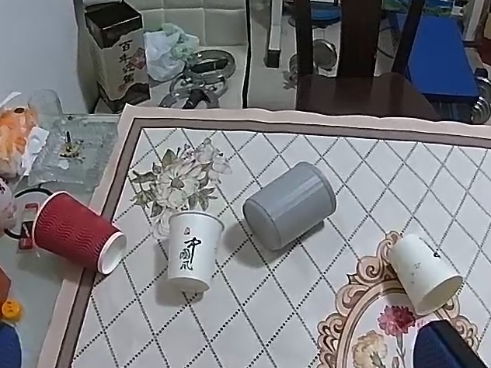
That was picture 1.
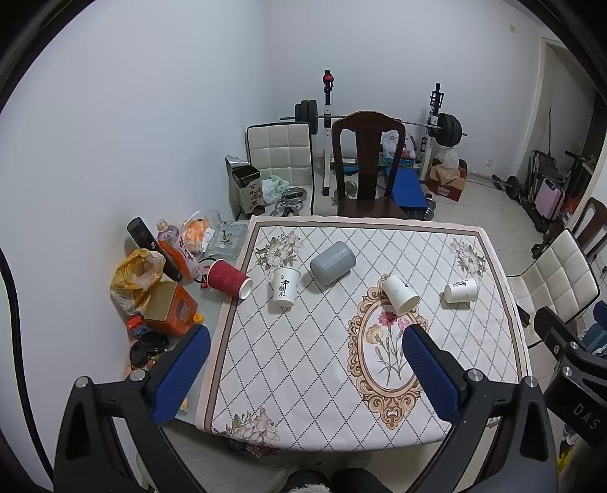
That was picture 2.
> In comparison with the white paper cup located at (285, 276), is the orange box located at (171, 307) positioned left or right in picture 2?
left
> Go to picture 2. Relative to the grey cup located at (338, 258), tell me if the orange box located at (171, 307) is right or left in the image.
left
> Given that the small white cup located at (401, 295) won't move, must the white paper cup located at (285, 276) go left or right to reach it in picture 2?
right
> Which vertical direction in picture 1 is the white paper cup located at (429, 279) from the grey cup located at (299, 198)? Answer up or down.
down
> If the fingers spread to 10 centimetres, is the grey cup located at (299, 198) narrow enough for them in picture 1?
Yes
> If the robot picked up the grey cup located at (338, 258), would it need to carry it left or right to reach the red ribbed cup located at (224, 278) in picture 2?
left
